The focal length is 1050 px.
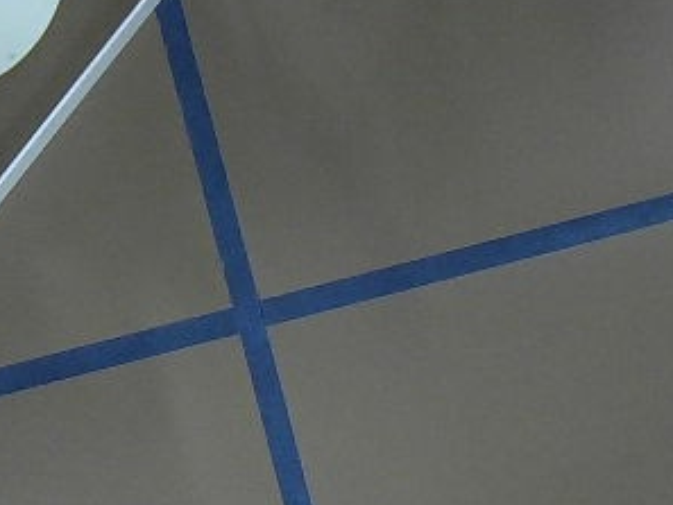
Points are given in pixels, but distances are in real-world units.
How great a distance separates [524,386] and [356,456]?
0.067 metres

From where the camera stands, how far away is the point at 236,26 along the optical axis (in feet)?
1.287

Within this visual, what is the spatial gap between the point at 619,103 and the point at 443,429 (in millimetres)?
138

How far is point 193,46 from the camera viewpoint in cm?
39.1

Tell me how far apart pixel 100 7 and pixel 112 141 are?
0.162 feet

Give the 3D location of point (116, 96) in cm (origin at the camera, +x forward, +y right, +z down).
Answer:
(38.9, -8.0, -5.7)

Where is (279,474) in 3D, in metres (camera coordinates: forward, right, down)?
(0.380, -0.021, 0.081)

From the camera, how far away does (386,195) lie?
1.275 feet

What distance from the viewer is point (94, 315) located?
0.382m

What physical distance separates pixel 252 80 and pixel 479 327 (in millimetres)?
123

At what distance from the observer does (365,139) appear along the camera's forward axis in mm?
390

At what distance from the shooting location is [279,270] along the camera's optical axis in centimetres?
38.6

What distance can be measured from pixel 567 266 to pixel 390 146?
0.079 metres

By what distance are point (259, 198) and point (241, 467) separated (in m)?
0.098

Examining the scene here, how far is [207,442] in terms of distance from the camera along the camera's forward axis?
1.245 feet

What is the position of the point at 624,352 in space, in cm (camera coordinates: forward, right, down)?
(38.7, 10.6, 3.7)

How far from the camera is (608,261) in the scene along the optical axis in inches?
15.32

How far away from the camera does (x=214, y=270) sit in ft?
1.263
